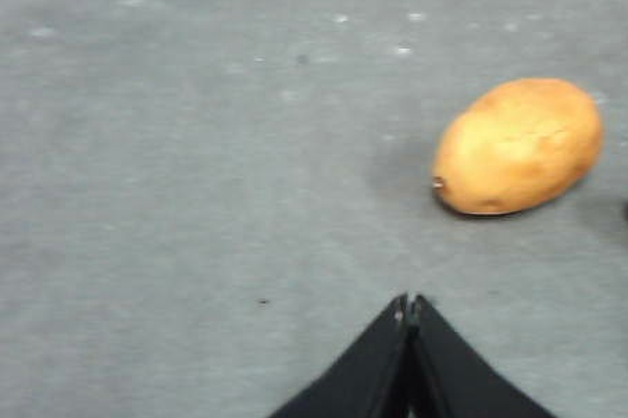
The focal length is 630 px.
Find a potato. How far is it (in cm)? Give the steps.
Location: (527, 139)
Endpoints: (433, 188), (595, 107)
Size in the image = sqrt((595 - 433)^2 + (188 - 107)^2) = 181 px
Physical size: about 9.0 cm
Distance = focal length * physical size / size in the image = 630 * 9.0 / 181 = 31.3 cm
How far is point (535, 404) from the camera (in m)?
0.088
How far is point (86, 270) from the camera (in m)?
0.287
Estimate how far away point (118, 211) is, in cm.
32.0
